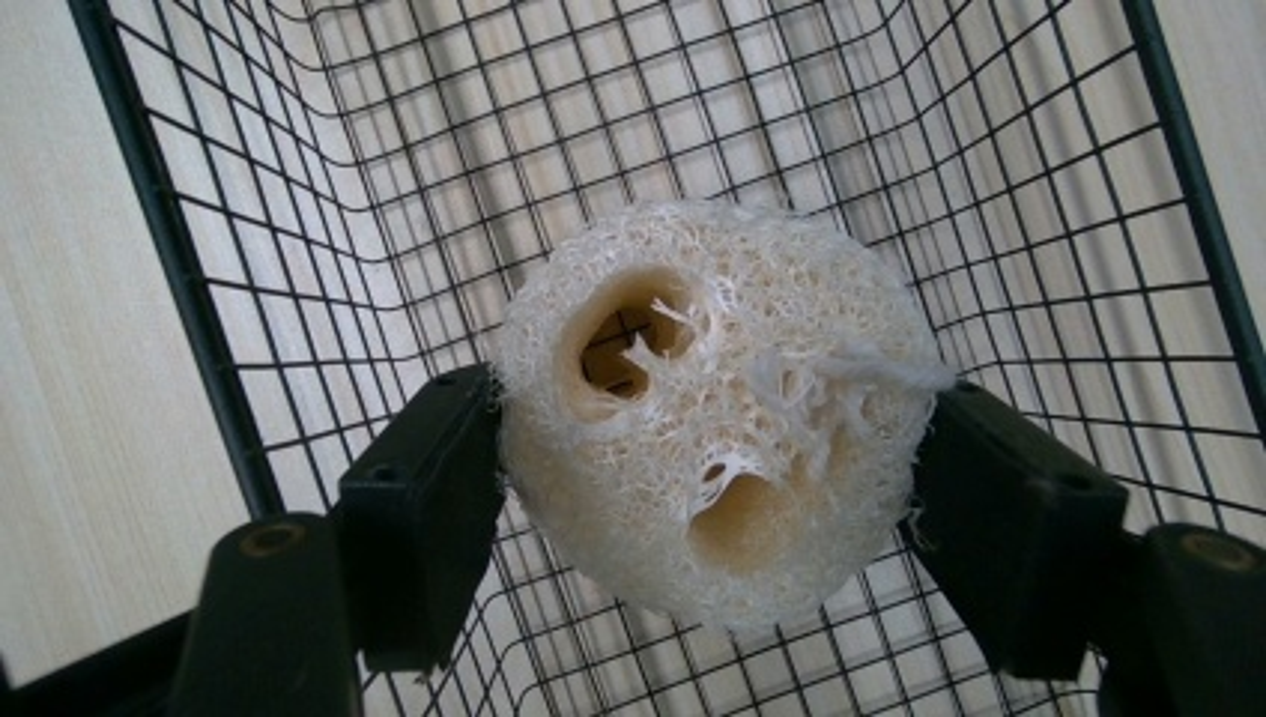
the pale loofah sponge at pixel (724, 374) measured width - 5.4 cm.
